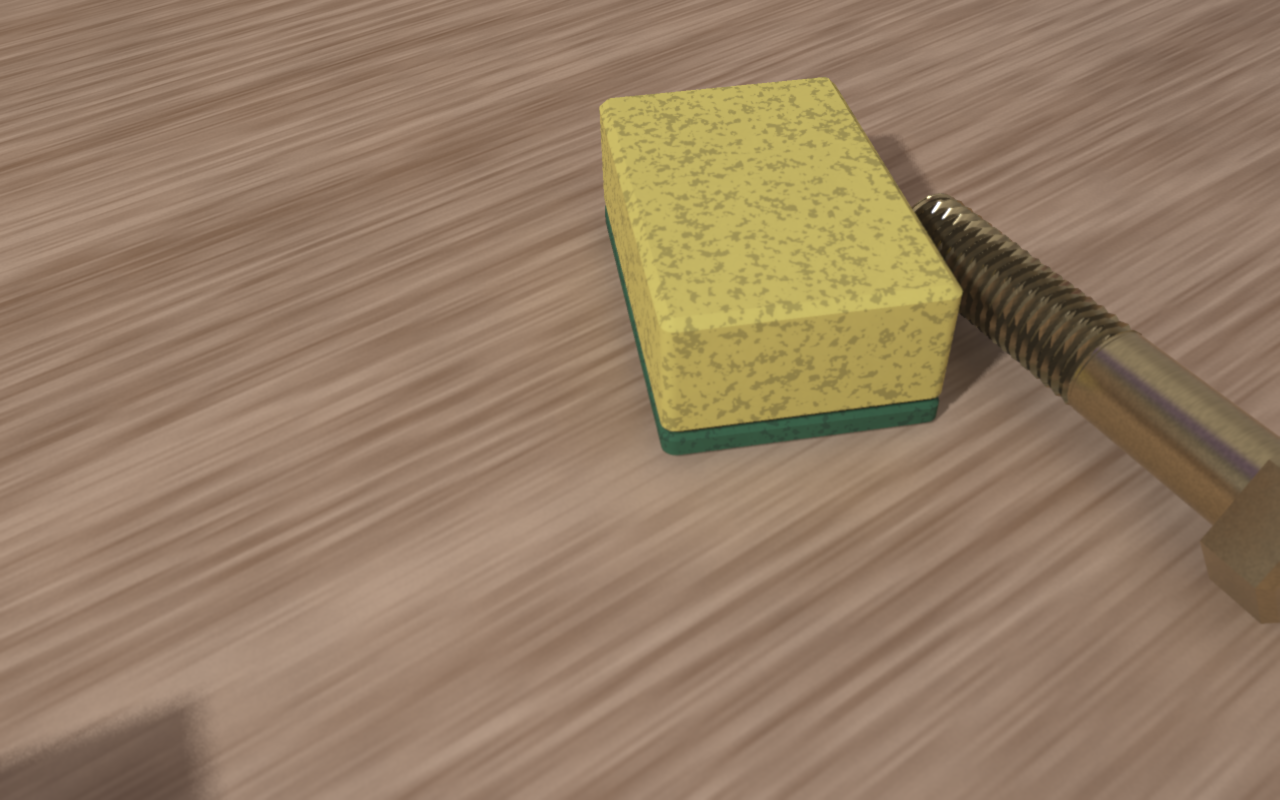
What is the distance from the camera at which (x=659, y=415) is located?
0.230 metres

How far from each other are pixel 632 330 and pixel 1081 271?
0.112 meters

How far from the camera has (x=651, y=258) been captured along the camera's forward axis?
0.738ft

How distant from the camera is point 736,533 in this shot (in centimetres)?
21.8

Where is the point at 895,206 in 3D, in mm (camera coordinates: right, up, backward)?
(53, 40, -236)

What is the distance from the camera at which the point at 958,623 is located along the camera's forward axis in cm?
20.1

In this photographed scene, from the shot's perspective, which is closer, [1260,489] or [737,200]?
[1260,489]

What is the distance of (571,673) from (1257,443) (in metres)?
0.126

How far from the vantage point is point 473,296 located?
276mm

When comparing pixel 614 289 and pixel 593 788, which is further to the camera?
pixel 614 289

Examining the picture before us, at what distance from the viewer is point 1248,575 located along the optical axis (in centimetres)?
18.7

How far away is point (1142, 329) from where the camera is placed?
26.0 cm

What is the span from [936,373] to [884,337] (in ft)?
0.055

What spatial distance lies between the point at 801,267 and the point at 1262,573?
0.315 feet

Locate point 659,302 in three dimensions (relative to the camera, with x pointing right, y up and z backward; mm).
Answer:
(4, 19, -216)

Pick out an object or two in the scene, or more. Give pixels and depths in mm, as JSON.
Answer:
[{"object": "sponge", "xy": [770, 267], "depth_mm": 221}]

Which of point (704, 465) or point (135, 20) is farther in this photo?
point (135, 20)

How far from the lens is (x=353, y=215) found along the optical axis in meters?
0.303
